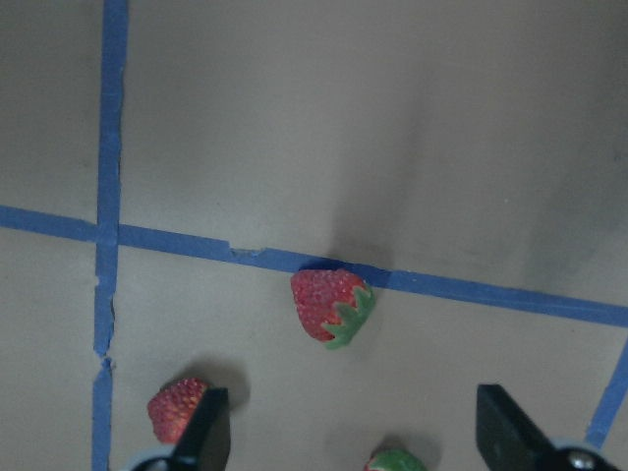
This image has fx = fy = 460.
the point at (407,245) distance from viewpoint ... 0.20 metres.
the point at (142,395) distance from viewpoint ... 0.22 metres.
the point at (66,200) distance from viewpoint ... 0.20 metres.
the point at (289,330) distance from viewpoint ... 0.21 metres.
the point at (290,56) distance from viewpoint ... 0.18 metres.
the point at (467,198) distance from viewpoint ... 0.19 metres.
